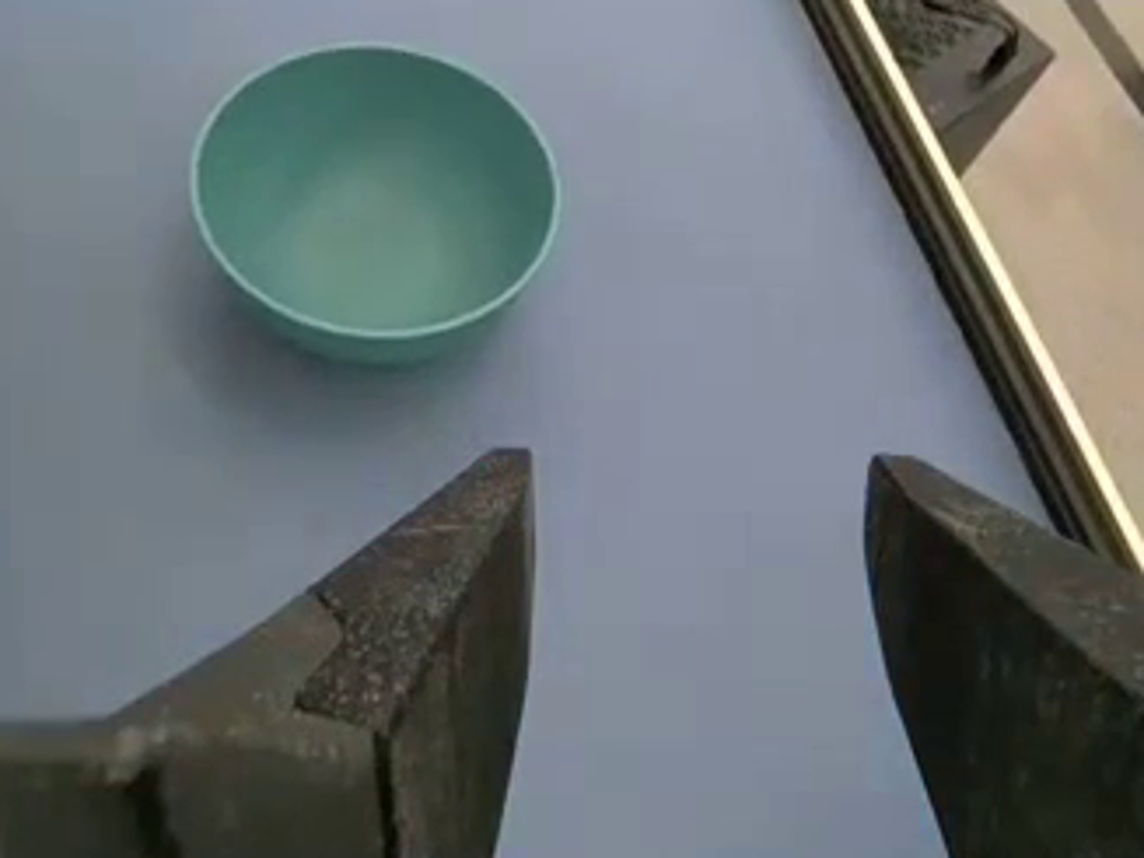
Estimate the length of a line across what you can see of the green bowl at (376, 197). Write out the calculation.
Actual size ≈ 14.3 cm
Edges: (257, 77), (492, 312)
Apparent size = √((492 − 257)² + (312 − 77)²) = 332 px
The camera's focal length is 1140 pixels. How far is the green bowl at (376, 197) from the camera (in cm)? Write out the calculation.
Distance from the camera = focal length × actual size / apparent size = 1140 × 14.3 / 332 = 49.1 cm
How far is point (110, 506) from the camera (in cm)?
43.9
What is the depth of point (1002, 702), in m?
0.079
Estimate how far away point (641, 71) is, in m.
0.630
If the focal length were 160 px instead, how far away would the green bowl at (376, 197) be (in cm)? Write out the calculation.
Distance from the camera = focal length × actual size / apparent size = 160 × 14.3 / 332 = 6.9 cm
